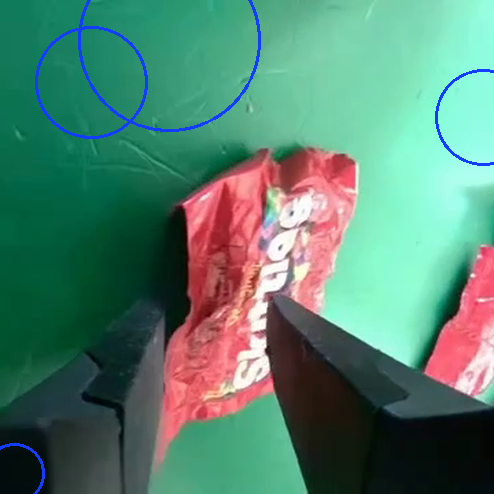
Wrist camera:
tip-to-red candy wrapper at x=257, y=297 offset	Right by 0.3in, up by 0.2in and forward by 0.0in
